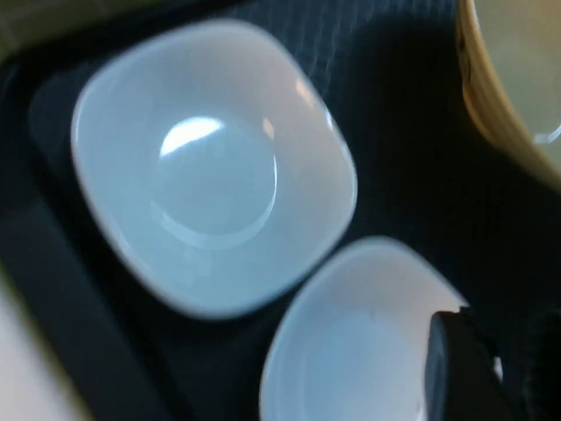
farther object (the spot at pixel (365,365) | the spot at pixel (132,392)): spot at pixel (365,365)
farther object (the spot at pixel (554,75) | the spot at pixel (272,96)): spot at pixel (554,75)
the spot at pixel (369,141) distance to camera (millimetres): 321
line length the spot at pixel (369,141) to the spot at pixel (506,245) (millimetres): 116
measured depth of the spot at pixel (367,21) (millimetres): 344
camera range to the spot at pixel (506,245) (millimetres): 341
